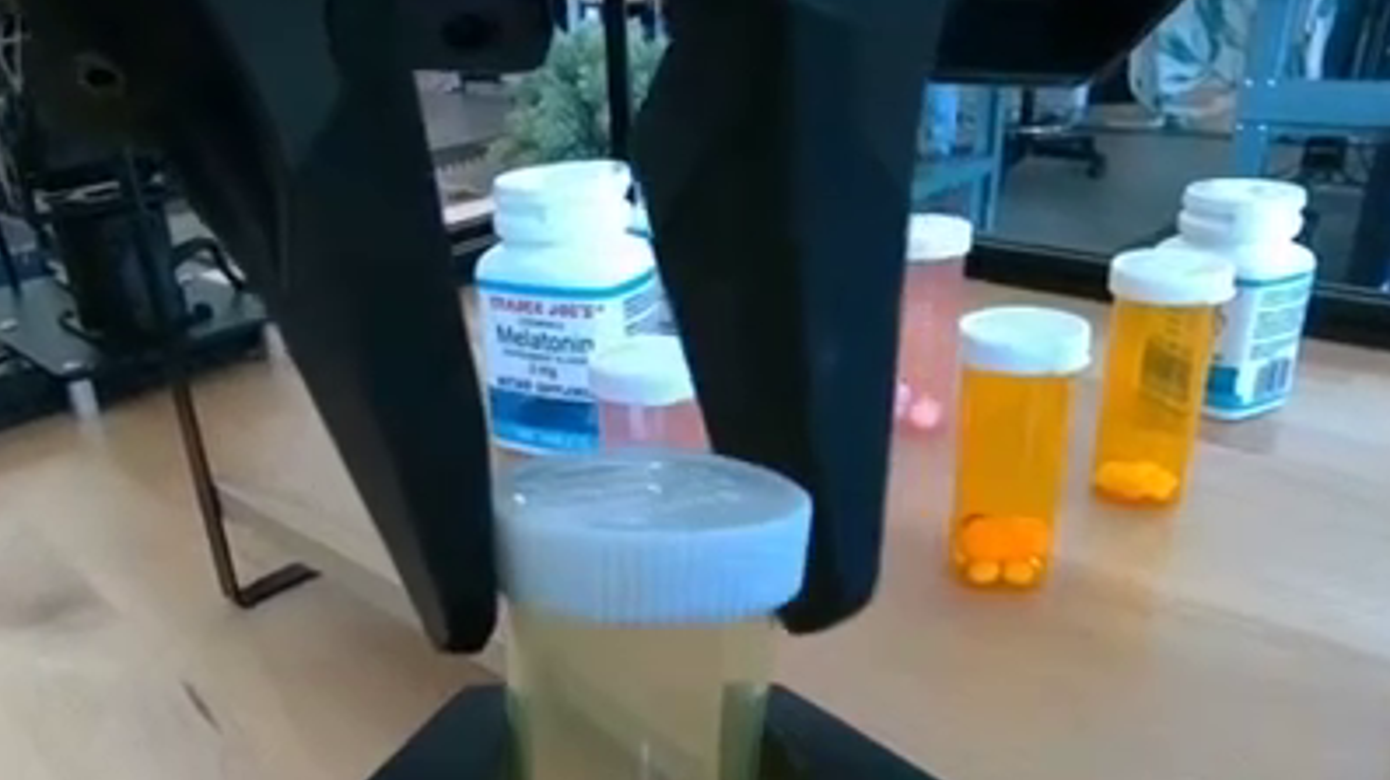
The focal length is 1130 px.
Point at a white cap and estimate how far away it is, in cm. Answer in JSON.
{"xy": [649, 533], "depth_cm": 7.9}
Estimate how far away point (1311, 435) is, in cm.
41.5
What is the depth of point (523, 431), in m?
0.349
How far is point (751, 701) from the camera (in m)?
0.089
